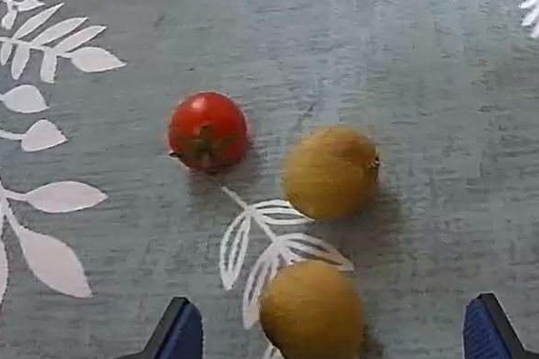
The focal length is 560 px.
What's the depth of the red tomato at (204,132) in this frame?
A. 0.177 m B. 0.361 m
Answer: A.
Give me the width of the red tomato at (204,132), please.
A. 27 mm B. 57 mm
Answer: A.
